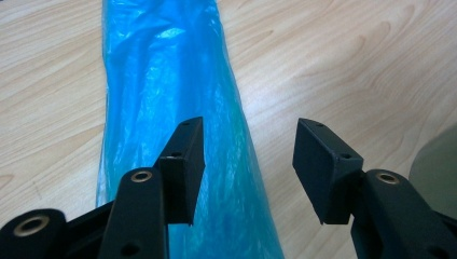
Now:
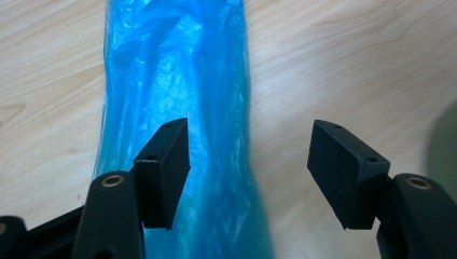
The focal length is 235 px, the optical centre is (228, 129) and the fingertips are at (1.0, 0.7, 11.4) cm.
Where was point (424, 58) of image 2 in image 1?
[394, 105]
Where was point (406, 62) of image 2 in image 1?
[380, 109]
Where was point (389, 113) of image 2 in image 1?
[371, 158]
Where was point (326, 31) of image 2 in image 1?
[306, 83]
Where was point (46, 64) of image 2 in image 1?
[37, 130]
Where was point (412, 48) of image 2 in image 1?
[383, 95]
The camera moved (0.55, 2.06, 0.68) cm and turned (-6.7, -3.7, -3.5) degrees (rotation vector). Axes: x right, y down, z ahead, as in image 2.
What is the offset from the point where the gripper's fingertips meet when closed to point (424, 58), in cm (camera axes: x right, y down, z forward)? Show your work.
Same point in image 1: (394, 105)
Lens distortion: small
With the camera's turn undone = (394, 105) rotated by (6.7, 3.7, 3.5) degrees = (423, 86)
Shift in y = 86 - 58 = 28 px
Pixels from centre = 86 - 129 = -43 px
Depth = (focal length * move down - pixels from centre * move ahead) / shift = (235 * 2.06 - (-43) * 0.68) / 28 = (484.1 - (-29.24)) / 28 = 513.34 / 28 = 18.3 cm
Right of the camera ≈ 15.4 cm
Down from the camera ≈ -5.6 cm
Offset = (right, down, depth) - fingertips = (15.4, -5.6, 18.3) - (1.0, 0.7, 11.4) = (14.4, -6.3, 6.9) cm
Between the fingers? no
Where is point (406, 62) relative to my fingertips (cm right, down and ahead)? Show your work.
Same point in image 1: (380, 109)
Lens distortion: small
With the camera's turn undone = (380, 109) rotated by (6.7, 3.7, 3.5) degrees = (407, 90)
Shift in y = 90 - 62 = 28 px
Pixels from centre = 90 - 129 = -39 px
Depth = (focal length * move down - pixels from centre * move ahead) / shift = (235 * 2.06 - (-39) * 0.68) / 28 = (484.1 - (-26.52)) / 28 = 510.62 / 28 = 18.2 cm
Right of the camera ≈ 14.0 cm
Down from the camera ≈ -5.3 cm
Offset = (right, down, depth) - fingertips = (14.0, -5.3, 18.2) - (1.0, 0.7, 11.4) = (13.0, -6.0, 6.8) cm
Between the fingers? no
